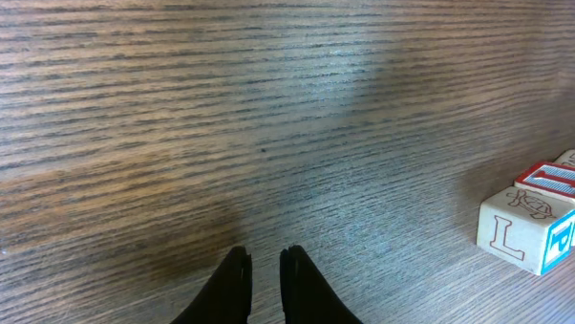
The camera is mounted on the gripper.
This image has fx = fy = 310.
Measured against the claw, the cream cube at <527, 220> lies right.
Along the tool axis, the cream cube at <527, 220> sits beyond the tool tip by 4.9 cm.
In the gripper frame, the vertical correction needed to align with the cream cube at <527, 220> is 2.3 cm down.
